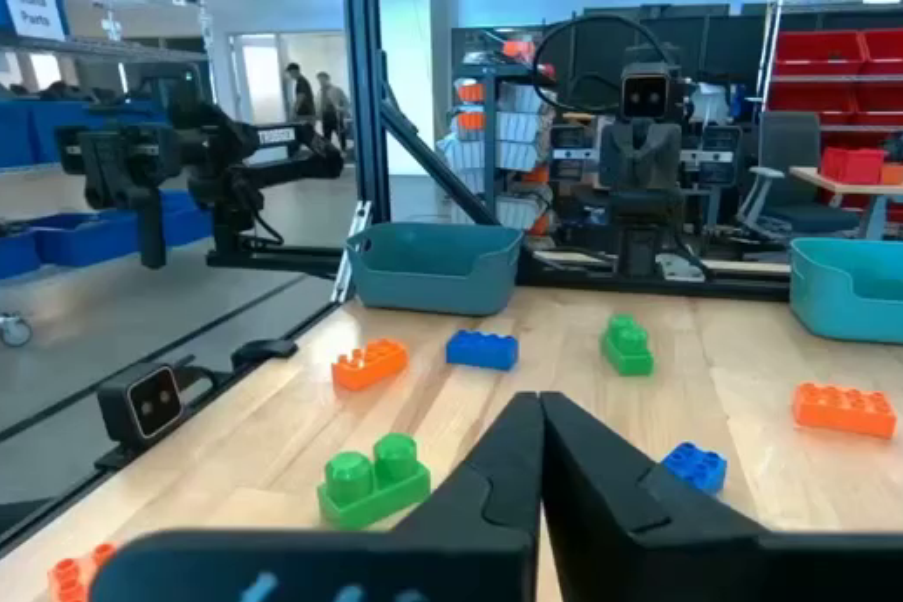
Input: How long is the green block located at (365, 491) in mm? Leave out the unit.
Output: 61
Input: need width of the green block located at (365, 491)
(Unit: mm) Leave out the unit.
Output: 40
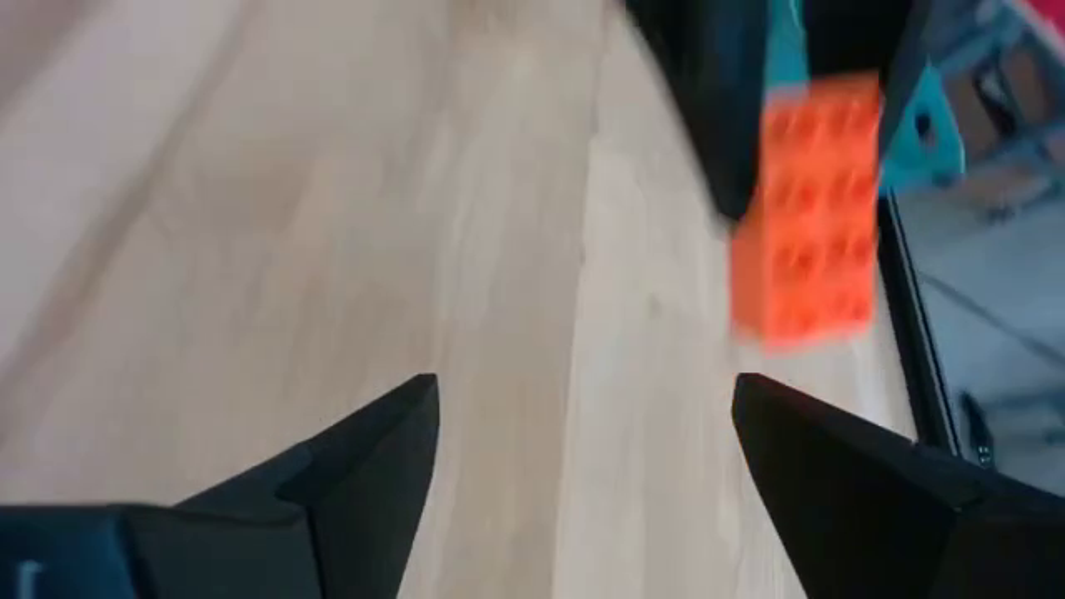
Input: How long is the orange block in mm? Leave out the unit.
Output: 63
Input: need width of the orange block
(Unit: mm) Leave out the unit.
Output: 30
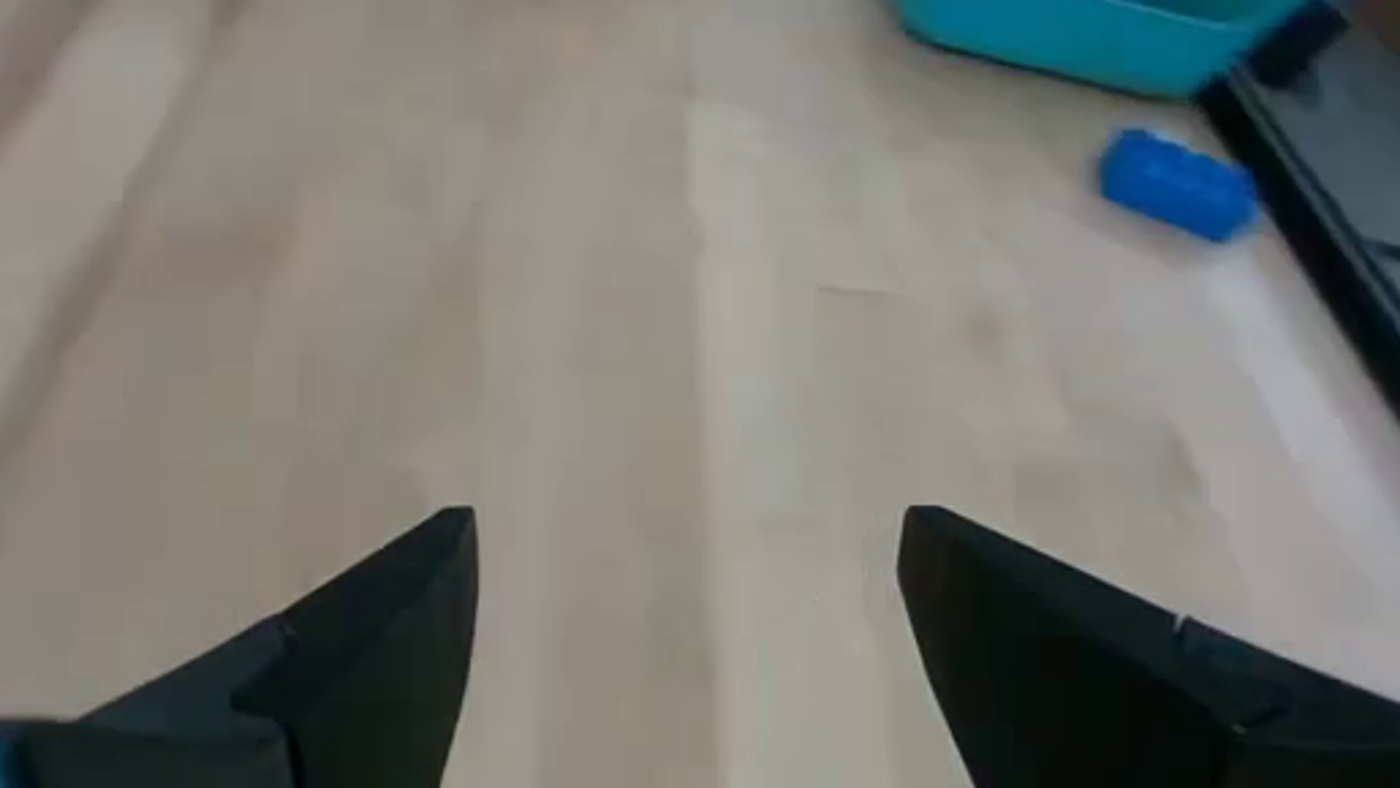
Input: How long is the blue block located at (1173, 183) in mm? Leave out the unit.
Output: 67
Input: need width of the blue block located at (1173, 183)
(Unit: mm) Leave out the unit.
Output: 32
